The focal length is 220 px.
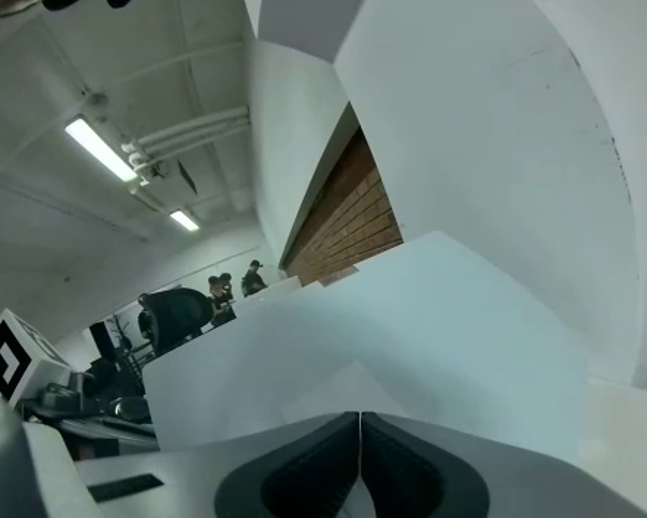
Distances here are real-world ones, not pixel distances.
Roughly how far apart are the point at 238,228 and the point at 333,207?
403.5 centimetres

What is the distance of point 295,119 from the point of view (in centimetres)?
100.7

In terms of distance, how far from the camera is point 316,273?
7.599ft

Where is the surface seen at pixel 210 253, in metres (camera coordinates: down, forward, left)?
(-0.178, 4.682, 2.397)

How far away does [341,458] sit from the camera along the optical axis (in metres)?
0.072

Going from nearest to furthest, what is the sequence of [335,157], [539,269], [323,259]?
[539,269], [335,157], [323,259]

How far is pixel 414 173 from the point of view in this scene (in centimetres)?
37.8

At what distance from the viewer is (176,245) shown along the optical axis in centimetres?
456.8

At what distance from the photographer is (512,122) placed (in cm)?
18.5

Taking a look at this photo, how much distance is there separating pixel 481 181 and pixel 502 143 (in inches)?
2.30

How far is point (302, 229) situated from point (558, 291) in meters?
2.081

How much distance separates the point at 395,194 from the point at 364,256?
0.695 m

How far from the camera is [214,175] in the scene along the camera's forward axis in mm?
3380

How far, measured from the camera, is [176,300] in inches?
29.37

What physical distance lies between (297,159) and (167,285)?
4644mm

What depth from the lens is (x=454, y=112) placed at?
0.846ft

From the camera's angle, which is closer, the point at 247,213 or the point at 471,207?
the point at 471,207

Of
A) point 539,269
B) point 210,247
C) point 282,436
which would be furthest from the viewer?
point 210,247

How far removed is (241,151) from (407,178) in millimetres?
3240

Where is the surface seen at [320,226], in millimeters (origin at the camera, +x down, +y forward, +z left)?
(-235, 1647, 24)

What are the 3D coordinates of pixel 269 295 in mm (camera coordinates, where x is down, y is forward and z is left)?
(252, 1580, 390)

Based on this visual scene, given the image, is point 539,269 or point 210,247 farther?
point 210,247

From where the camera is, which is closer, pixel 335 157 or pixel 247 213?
pixel 335 157
